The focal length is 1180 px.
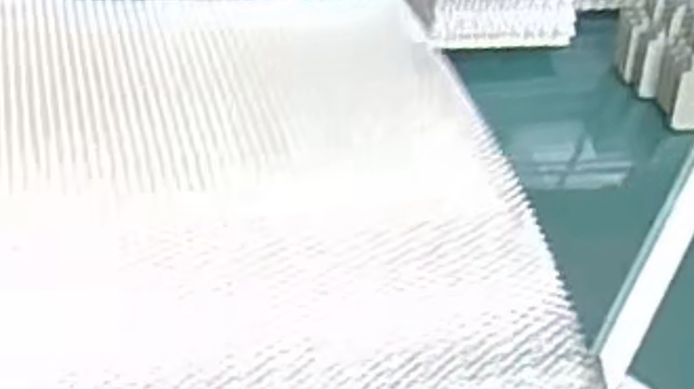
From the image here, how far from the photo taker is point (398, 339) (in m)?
0.442

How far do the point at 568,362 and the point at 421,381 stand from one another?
5.8 cm

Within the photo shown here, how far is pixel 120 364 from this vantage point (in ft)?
1.352

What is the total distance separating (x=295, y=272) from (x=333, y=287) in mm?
19

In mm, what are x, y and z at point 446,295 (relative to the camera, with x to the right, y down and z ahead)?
(39, 39, 461)

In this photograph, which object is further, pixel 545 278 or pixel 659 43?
pixel 659 43

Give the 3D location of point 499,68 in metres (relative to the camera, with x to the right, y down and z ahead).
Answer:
(0.110, -0.091, 0.869)

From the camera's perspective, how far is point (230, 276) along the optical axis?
46.9 cm

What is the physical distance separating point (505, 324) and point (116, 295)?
5.90 inches

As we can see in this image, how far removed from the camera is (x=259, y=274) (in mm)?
472

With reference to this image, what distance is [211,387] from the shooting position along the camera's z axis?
414 millimetres

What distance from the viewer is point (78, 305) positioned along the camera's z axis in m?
0.437

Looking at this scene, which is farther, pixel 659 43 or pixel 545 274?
pixel 659 43

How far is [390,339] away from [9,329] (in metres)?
0.139

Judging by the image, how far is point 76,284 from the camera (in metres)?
0.448

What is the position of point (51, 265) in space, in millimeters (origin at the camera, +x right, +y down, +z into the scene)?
(-115, 28, 454)

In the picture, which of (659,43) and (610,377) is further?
(659,43)

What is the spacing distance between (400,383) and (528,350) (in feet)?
0.176

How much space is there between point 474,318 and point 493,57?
0.442 m

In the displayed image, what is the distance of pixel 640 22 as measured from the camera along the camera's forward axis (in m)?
0.793

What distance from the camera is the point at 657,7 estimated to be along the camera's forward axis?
30.86 inches
